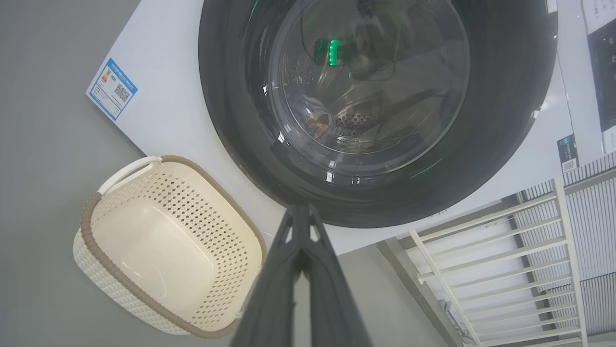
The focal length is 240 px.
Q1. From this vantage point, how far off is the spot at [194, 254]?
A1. Roughly 0.502 m from the viewpoint.

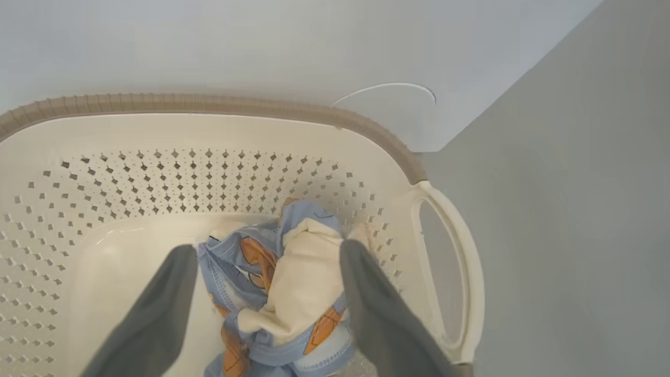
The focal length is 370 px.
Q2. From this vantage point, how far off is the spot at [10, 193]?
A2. Roughly 0.193 m from the viewpoint.

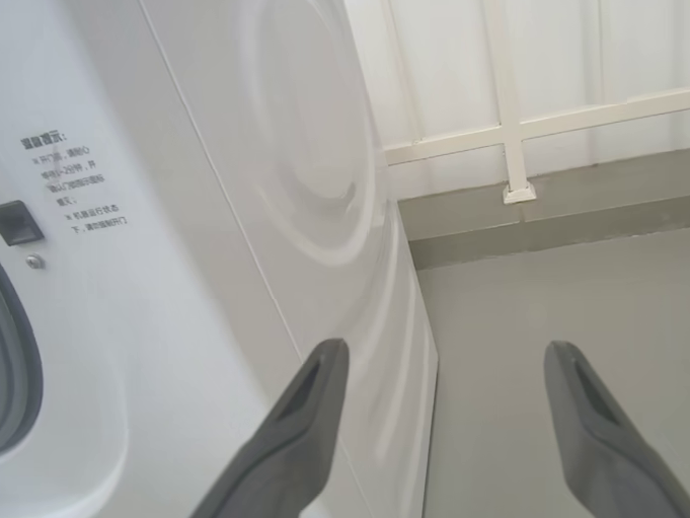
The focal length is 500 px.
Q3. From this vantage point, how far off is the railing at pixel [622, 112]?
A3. Roughly 0.849 m from the viewpoint.

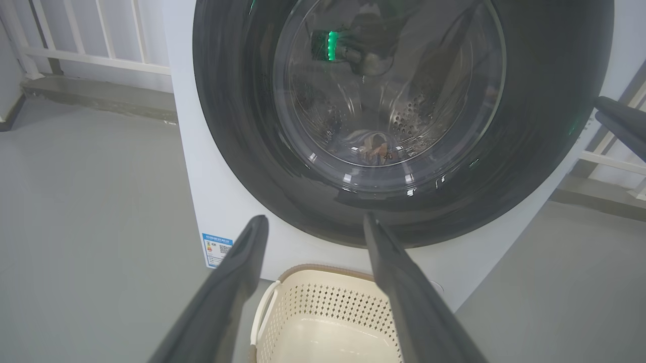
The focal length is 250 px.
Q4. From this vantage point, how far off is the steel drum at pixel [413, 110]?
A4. Roughly 0.335 m from the viewpoint.

